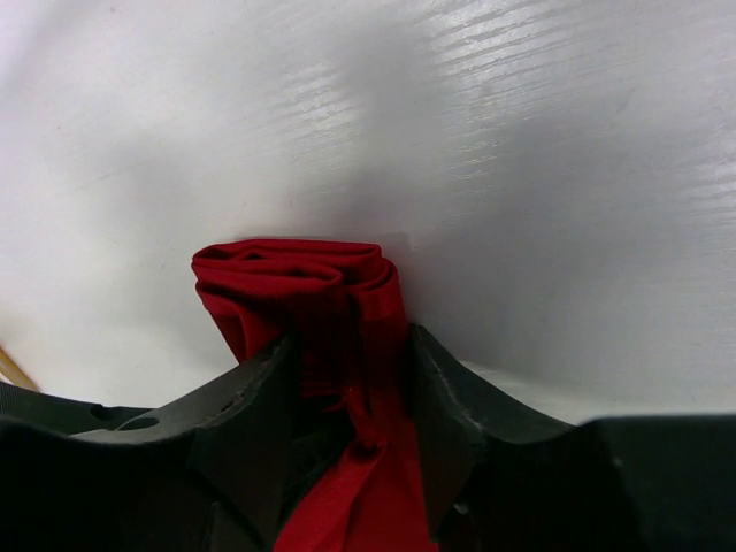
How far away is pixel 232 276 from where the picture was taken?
0.147 m

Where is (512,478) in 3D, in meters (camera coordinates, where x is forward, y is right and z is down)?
(0.050, 0.016, 0.022)

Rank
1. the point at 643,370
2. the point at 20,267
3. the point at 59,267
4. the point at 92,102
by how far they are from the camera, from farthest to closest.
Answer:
the point at 20,267
the point at 59,267
the point at 92,102
the point at 643,370

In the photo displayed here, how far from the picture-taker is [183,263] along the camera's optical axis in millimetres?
189

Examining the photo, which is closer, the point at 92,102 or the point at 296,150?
the point at 296,150

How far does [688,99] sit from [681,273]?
38 mm

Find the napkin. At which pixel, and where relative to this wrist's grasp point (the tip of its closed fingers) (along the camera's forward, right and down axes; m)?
(305, 282), offset (-0.016, -0.014, -0.018)

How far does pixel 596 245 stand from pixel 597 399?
0.048 meters

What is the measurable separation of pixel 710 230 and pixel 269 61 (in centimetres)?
11.7

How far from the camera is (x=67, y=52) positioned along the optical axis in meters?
0.161

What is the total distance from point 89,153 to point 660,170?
199 mm

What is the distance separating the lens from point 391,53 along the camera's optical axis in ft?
0.360

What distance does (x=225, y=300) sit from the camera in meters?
0.151

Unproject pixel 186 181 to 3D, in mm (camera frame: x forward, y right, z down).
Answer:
(164, -67, -36)

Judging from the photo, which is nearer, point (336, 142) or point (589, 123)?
point (589, 123)

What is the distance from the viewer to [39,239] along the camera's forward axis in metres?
0.238

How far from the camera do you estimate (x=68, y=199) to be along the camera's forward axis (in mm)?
207

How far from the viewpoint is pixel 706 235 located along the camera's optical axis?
0.097 metres
